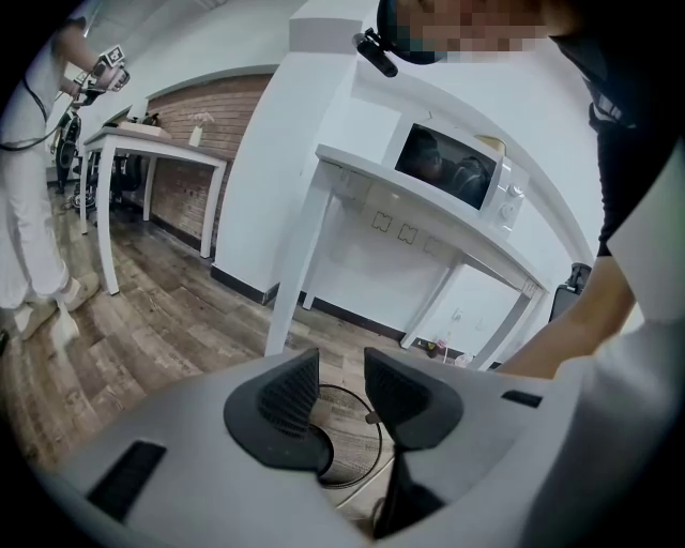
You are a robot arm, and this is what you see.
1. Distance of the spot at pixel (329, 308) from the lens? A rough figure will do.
I'd say 108 centimetres.
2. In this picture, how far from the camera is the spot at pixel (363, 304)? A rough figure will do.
The camera is 104 centimetres from the spot at pixel (363, 304).
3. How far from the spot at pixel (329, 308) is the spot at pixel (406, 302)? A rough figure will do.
Just about 51 centimetres.
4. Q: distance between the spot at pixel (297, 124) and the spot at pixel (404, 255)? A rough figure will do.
Close to 89 centimetres.
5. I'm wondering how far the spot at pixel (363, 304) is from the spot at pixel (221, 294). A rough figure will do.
It comes to 89 centimetres.
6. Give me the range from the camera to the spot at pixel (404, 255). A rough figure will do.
It's about 90 centimetres away.
